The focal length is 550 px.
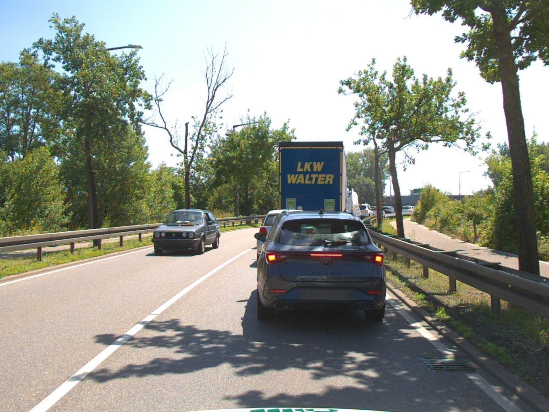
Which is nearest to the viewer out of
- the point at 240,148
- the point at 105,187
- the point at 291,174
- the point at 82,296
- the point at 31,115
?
the point at 82,296

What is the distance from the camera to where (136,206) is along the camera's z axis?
34.0 meters

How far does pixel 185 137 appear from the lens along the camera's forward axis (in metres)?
32.0

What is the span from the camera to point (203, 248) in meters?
18.5

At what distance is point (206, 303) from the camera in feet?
29.1

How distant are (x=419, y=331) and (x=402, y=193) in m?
12.5

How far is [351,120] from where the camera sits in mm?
18087

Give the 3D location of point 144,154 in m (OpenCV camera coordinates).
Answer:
(-8.32, -3.13, 35.36)

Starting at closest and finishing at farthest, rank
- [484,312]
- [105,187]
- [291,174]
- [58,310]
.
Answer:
[484,312], [58,310], [291,174], [105,187]

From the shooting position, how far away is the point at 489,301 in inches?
316

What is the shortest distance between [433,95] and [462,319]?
424 inches

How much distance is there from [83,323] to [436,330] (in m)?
4.51

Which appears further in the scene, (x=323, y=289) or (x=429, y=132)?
(x=429, y=132)

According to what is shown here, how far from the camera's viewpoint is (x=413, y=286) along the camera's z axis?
994 centimetres

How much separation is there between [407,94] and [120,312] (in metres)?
12.9

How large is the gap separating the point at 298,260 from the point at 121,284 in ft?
17.3

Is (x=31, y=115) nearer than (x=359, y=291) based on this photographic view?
No

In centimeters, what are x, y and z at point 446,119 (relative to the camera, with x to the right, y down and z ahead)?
(536, -256, 1739)

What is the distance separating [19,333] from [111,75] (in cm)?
1384

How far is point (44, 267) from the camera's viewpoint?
1302 cm

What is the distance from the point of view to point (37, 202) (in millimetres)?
28662

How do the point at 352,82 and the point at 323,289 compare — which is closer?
the point at 323,289

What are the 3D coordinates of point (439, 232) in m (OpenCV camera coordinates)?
(8.07, 1.23, 27.35)
